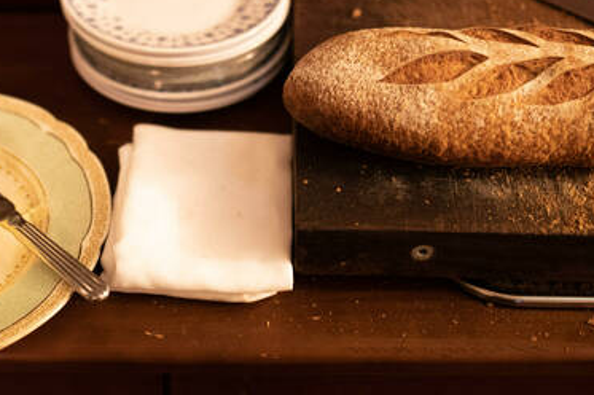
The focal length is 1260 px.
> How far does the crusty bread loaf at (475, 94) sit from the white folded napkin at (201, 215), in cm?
20.4 cm or so.
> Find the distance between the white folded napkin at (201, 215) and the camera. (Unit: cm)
Somewhere near 86.6 cm.
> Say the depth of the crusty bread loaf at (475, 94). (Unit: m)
0.836 m.
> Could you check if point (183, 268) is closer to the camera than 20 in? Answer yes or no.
no
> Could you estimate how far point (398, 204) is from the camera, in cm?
Around 82.4 cm.
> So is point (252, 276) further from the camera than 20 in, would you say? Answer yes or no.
yes
